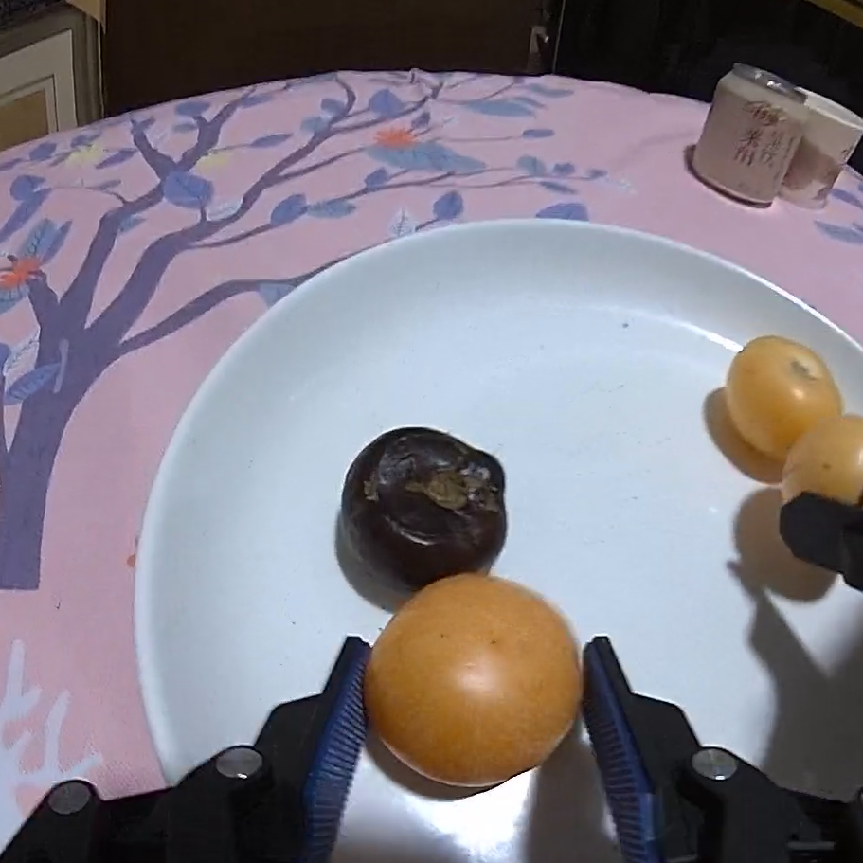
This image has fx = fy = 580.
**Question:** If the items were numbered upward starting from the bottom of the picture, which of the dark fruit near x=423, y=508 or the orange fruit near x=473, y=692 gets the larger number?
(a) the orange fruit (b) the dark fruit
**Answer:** (b) the dark fruit

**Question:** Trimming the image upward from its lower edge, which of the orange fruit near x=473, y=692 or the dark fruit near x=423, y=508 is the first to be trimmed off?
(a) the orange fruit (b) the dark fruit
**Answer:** (a) the orange fruit

